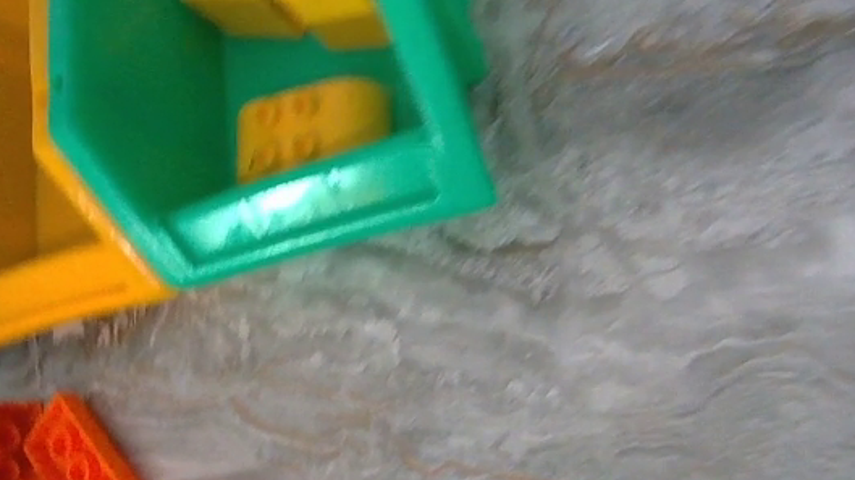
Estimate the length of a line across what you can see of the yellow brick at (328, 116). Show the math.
Real size ≈ 5.7 cm
Endpoints: (239, 145), (388, 98)
Size in pixels = √((388 - 239)² + (145 - 98)²) = 156 px
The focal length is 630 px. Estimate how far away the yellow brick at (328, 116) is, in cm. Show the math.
Depth = focal length × real size / size in pixels = 630 × 5.7 / 156 = 23.0 cm
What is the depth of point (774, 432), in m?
0.165
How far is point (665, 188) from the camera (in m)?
0.186
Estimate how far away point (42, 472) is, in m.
0.268
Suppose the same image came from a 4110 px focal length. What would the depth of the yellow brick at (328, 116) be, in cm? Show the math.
Depth = focal length × real size / size in pixels = 4110 × 5.7 / 156 = 150.2 cm
